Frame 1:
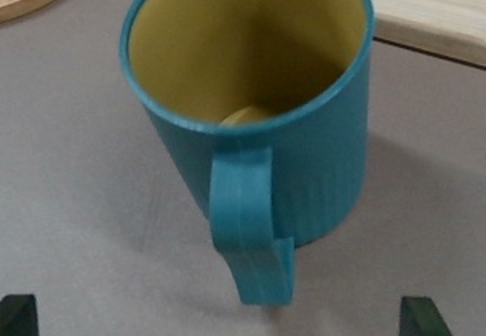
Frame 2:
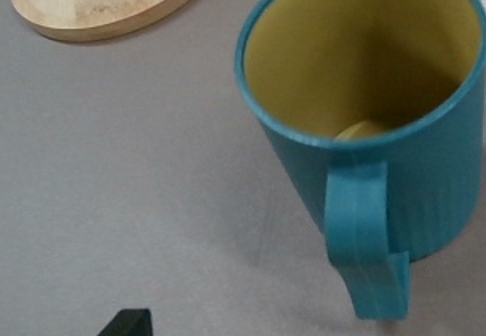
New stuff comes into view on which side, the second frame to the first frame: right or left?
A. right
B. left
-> A. right
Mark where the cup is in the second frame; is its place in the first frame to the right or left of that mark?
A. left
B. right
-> A. left
